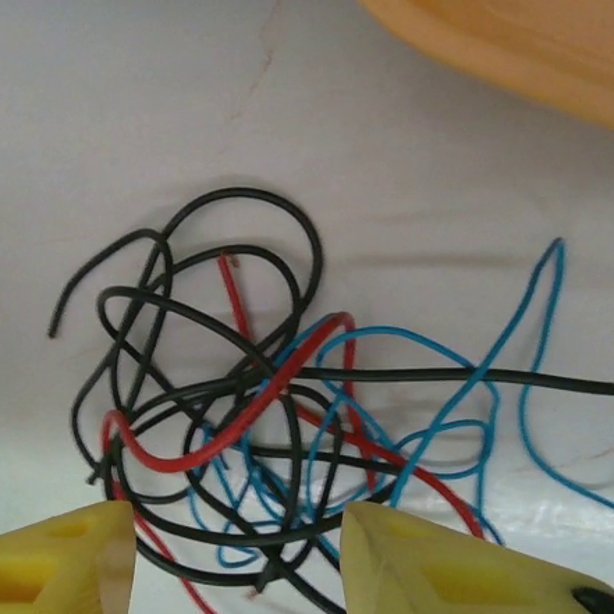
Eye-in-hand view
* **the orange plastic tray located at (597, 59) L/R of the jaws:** right
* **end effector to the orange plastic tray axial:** 84 millimeters
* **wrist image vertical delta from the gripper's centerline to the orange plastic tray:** up: 73 millimeters
